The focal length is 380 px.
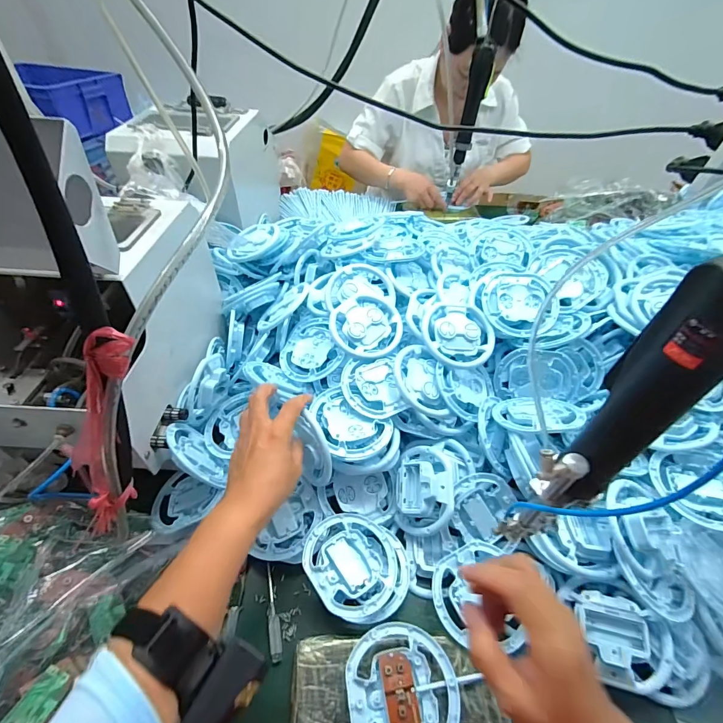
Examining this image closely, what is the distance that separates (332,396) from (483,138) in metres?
1.00

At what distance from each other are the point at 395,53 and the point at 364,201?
491 mm

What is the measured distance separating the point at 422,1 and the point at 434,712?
151.2cm

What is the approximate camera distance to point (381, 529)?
458 mm

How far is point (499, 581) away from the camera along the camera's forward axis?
0.805 feet

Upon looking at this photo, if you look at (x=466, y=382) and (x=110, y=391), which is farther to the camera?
(x=466, y=382)

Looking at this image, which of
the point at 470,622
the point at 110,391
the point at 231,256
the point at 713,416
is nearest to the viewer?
the point at 110,391

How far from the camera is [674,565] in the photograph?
40.0cm

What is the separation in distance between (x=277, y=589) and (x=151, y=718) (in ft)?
0.62

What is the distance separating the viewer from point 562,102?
1.02 m

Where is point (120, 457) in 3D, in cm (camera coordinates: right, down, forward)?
(-17.1, 6.8, 26.8)

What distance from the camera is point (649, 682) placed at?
0.37m

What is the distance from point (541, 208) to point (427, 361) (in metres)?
0.86

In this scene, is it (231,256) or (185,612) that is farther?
(231,256)

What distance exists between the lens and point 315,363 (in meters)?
0.53

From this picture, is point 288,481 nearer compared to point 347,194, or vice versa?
point 288,481

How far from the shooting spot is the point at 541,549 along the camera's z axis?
0.44 meters

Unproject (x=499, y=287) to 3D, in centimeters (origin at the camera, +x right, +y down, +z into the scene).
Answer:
(20.3, -10.8, 55.4)

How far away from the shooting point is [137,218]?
0.45m

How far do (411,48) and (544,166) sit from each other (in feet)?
1.75

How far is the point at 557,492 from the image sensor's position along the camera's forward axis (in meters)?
0.29

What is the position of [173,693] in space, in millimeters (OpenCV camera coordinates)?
(-130, 230, 260)

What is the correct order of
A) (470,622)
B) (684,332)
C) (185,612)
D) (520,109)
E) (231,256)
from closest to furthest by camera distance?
(684,332)
(470,622)
(185,612)
(231,256)
(520,109)
